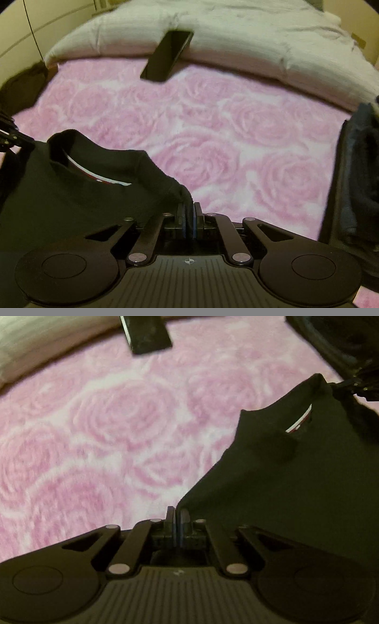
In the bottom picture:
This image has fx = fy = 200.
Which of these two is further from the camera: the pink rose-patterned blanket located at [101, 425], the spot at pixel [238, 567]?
The pink rose-patterned blanket located at [101, 425].
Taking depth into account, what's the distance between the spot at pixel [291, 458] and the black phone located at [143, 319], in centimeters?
About 33.2 centimeters.
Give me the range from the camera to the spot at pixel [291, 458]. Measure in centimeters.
About 22.0 centimeters.
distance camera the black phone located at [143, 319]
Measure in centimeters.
About 28.3 centimeters.
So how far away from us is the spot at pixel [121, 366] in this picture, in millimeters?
About 271 millimeters.
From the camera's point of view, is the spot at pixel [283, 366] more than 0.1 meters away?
Yes.
